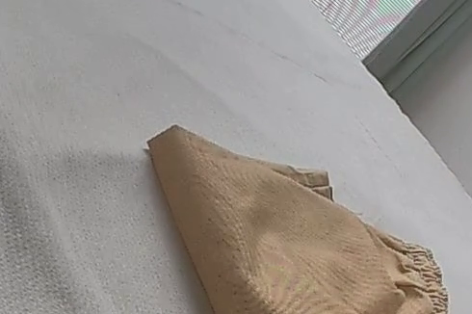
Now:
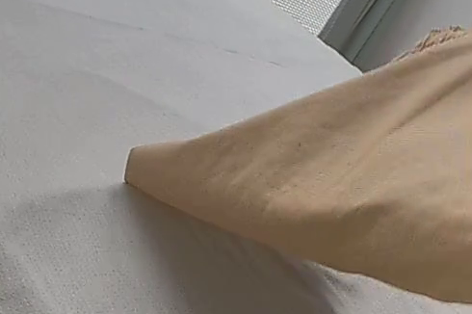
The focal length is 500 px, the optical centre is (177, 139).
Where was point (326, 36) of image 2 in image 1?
[369, 64]
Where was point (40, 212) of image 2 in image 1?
[78, 168]
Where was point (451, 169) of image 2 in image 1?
moved
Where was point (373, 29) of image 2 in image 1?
[416, 67]
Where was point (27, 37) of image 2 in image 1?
out of view
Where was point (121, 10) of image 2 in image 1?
out of view
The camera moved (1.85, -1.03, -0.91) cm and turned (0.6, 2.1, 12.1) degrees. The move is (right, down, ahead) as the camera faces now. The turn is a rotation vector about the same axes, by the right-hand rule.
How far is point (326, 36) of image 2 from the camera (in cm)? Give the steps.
Match in image 1: (369, 64)
Lens distortion: too large to triangulate
Estimated depth ≈ 203.7 cm
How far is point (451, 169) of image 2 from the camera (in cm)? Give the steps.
Match in image 1: it moved, so can't triangulate
Estimated depth ≈ 18.7 cm
